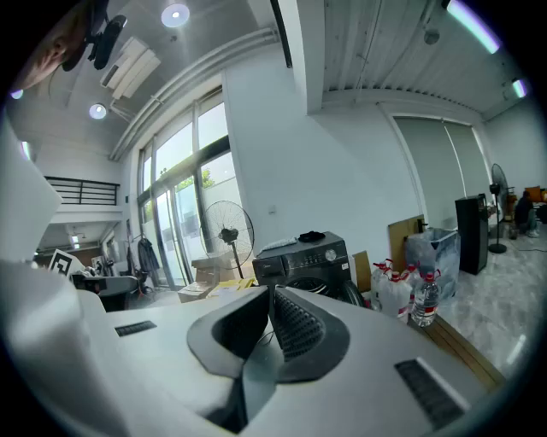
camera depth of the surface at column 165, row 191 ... 2.4 metres.
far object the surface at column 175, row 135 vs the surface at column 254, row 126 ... The surface at column 175, row 135.
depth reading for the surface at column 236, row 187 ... 2.0 metres.
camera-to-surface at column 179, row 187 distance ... 2.3 metres.
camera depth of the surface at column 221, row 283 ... 1.2 metres.
